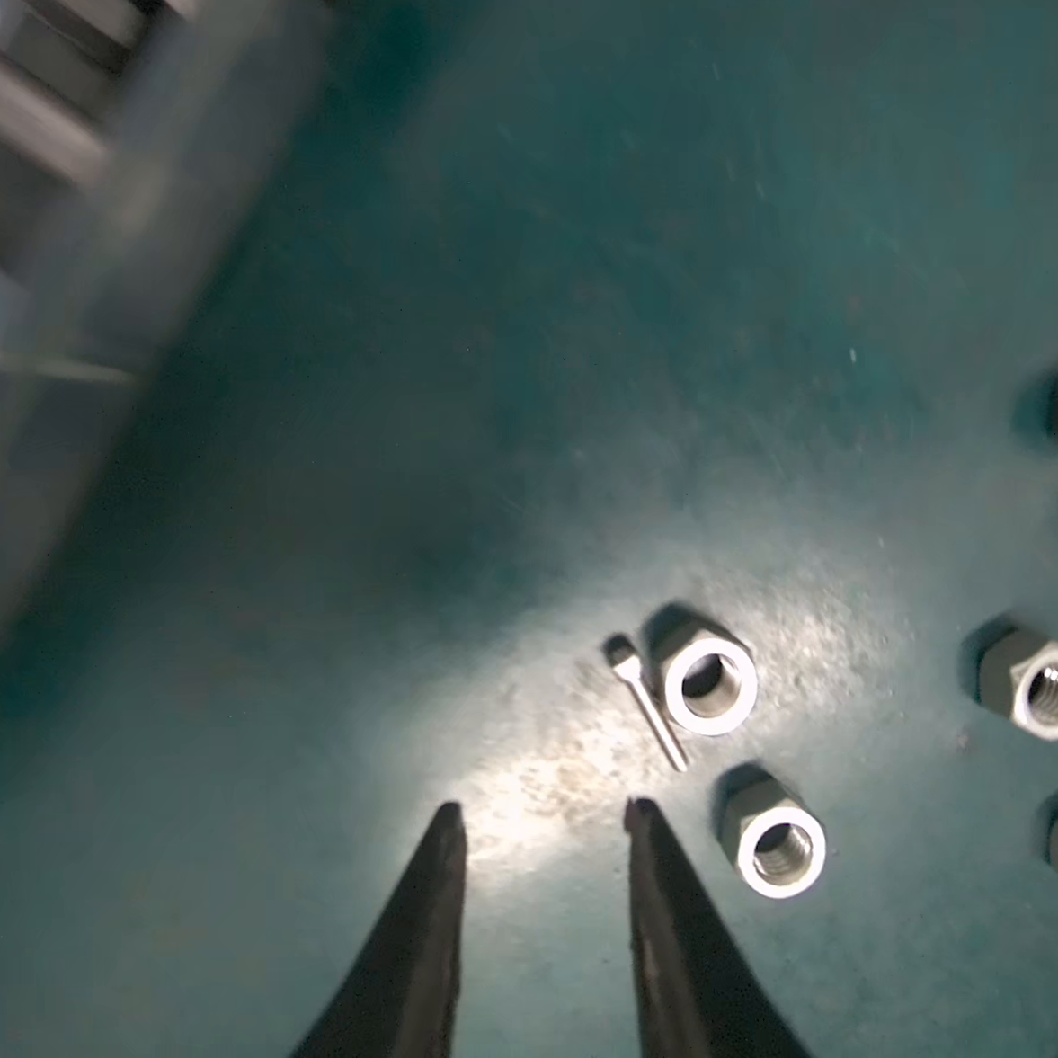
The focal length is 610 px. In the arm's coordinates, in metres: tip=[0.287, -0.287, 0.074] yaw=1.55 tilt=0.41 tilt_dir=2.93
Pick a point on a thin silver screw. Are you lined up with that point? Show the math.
Thin silver screw: pixel (644, 701)
Spot straight below the gripper: (517, 691)
Error right in the picture ≈ 0.033 m
Error up in the picture ≈ -0.003 m
Picture right, in the arm's axes = (cos(yaw), sin(yaw)) = (cos(1.55), sin(1.55)) = (0.021, 1.000)
Picture up, in the arm's axes = (-sin(yaw), cos(yaw)) = (-1.000, 0.021)
Move = error right * picture right + error up * picture up = 0.033 * (0.021, 1.000) + (-0.003) * (-1.000, 0.021) = (0.004, 0.033) m
Target = tip + move = (0.287, -0.287) + (0.004, 0.033) = (0.291, -0.254) m
Length of the move = sqrt(0.004^2 + 0.033^2) = 0.033 m
Lined up (within 0.02 m)? 0.033 >= 0.02, so no
